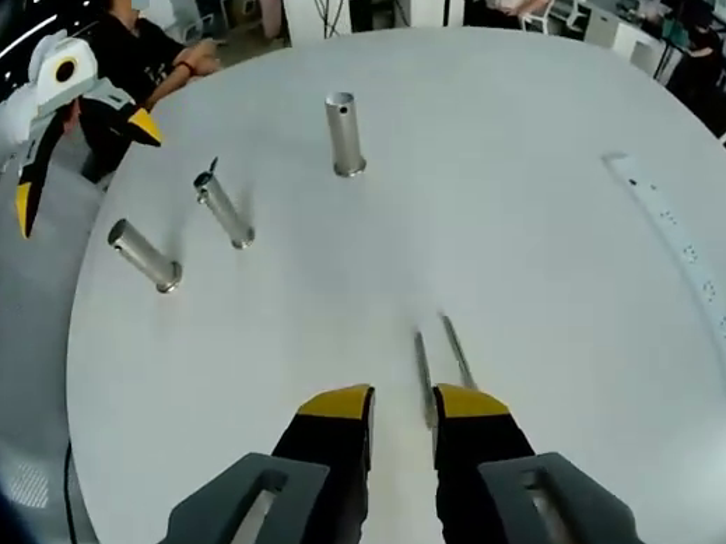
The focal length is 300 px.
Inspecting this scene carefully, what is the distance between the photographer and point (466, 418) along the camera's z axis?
0.081 m

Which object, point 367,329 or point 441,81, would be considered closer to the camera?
point 367,329

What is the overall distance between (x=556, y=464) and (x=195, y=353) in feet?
0.624

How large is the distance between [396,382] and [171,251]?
0.198 m

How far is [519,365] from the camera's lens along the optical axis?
140 mm

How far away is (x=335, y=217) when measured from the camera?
0.202m

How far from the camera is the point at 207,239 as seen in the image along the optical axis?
0.678 ft

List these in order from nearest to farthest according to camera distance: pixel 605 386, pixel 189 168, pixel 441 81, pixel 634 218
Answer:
pixel 605 386 → pixel 634 218 → pixel 189 168 → pixel 441 81

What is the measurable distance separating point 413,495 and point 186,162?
0.345 m

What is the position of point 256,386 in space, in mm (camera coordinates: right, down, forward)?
(-60, 64, 151)

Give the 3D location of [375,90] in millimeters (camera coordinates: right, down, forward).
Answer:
(11, -203, 289)

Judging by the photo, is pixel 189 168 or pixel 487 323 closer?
pixel 487 323

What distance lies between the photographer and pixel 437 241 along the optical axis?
0.603 feet

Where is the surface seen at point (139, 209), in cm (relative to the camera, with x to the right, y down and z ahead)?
(-23.7, -6.1, 24.2)

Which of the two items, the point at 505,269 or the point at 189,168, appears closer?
the point at 505,269

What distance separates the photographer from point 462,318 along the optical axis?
0.158m

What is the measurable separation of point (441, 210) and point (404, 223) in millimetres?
27

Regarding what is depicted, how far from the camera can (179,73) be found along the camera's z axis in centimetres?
56.4

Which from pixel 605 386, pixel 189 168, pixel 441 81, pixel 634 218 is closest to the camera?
pixel 605 386

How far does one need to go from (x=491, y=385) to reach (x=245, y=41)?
13.856 feet

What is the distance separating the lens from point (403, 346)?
0.154 meters

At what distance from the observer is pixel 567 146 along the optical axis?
8.73 inches

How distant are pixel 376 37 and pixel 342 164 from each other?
0.376 meters
